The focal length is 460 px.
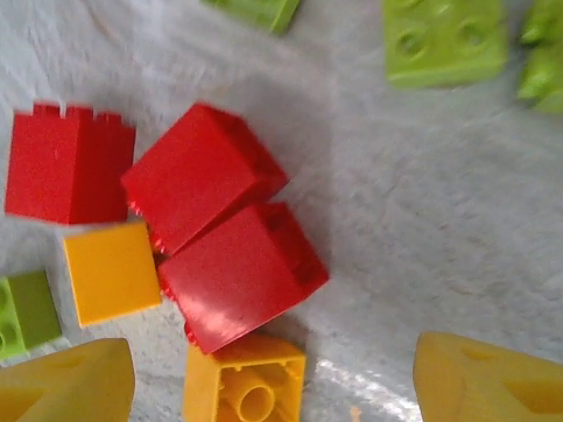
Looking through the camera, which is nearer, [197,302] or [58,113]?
[197,302]

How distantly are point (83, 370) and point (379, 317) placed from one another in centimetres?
10.2

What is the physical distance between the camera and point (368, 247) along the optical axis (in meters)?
0.15

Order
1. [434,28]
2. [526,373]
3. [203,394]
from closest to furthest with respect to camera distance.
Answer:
[526,373]
[434,28]
[203,394]

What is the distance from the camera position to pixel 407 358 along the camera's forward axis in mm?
151

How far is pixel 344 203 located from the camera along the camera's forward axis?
155mm

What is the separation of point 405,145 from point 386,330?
0.06 metres

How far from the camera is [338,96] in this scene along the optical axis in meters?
0.15

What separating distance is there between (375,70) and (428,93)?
0.02 metres

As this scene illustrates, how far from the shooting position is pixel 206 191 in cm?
13.7

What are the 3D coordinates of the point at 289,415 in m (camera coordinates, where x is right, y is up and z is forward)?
(0.003, -0.069, 0.157)

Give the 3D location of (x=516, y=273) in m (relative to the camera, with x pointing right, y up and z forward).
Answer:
(0.071, -0.019, 0.139)

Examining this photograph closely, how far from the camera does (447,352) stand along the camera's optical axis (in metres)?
0.08

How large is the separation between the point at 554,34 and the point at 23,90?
20.5cm

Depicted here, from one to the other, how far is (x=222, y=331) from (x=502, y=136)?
10.3 centimetres

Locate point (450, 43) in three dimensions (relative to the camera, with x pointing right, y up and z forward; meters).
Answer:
(0.046, 0.046, 0.123)

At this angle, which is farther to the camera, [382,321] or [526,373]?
[382,321]

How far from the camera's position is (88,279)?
0.16m

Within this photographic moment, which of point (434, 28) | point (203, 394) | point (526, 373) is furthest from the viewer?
point (203, 394)

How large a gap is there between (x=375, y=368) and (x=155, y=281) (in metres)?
0.08

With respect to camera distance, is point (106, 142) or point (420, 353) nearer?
point (420, 353)

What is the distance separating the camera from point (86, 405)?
0.242ft

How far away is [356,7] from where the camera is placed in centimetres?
15.1
